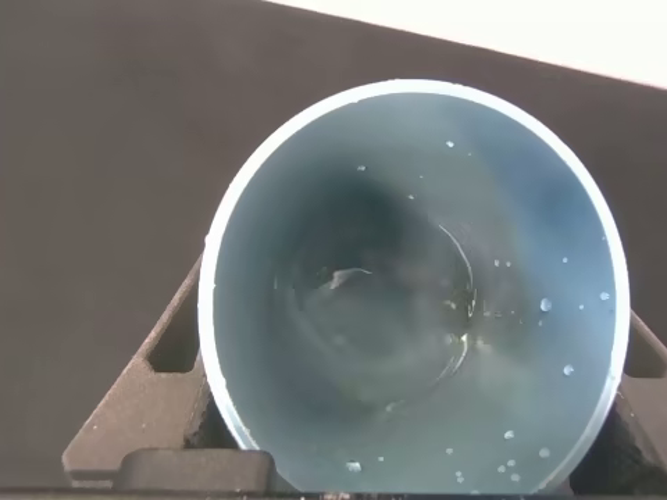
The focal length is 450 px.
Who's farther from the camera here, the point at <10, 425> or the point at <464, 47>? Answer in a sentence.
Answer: Between the point at <10, 425> and the point at <464, 47>, the greater distance from the camera belongs to the point at <464, 47>.
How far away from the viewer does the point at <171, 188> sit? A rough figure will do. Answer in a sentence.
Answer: The distance from the camera to the point at <171, 188> is 35 centimeters.
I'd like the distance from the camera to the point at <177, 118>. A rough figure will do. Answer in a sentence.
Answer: Looking through the camera, the point at <177, 118> is about 36 centimeters away.
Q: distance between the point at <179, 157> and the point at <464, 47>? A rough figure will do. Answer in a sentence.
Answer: The point at <464, 47> lies at a distance from the point at <179, 157> of about 26 centimeters.
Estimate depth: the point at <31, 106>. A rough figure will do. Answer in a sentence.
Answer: Along the camera's viewing axis, the point at <31, 106> is 36 centimeters out.
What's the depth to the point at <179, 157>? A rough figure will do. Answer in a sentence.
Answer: The point at <179, 157> sits 36 centimeters from the camera.
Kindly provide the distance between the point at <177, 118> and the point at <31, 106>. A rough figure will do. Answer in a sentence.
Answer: Taking depth into account, the point at <177, 118> and the point at <31, 106> are 11 centimeters apart.
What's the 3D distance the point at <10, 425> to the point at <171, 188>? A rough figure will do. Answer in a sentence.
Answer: A string stretched from the point at <10, 425> to the point at <171, 188> would measure 19 centimeters.
